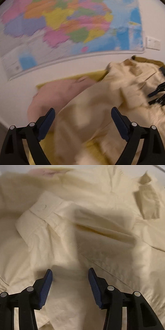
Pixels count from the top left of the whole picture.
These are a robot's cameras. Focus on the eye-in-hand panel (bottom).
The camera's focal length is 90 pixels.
What's the distance to the buttoned cuff seen at (40, 210) from the camera position?
[a] 0.138 metres [b] 0.079 metres [c] 0.045 metres [d] 0.241 metres
Answer: [a] 0.138 metres
What's the distance to the big cream cotton jacket seen at (69, 222) from the camera position?
[a] 0.286 metres [b] 0.131 metres [c] 0.628 metres
Answer: [b] 0.131 metres
What's the distance to the spot at (21, 254) from the camera position?
[a] 0.187 metres [b] 0.128 metres
Answer: [b] 0.128 metres
What's the distance to the spot at (77, 243) from the camera position?
[a] 1.290 metres [b] 0.125 metres [c] 0.272 metres [d] 0.593 metres
Answer: [b] 0.125 metres
What's the distance to the spot at (68, 288) from the camera position?
[a] 0.061 metres [b] 0.206 metres [c] 0.112 metres [d] 0.379 metres
Answer: [c] 0.112 metres
What's the distance to the spot at (68, 255) from the camera position?
[a] 0.122 metres [b] 0.242 metres
Answer: [a] 0.122 metres
Looking at this photo, what's the depth of the spot at (50, 237)?
[a] 0.251 metres [b] 0.091 metres [c] 0.179 metres [d] 0.128 metres
Answer: [d] 0.128 metres
What distance is the spot at (79, 301) from the camera at?
[a] 0.107 metres [b] 0.056 metres
Answer: [a] 0.107 metres
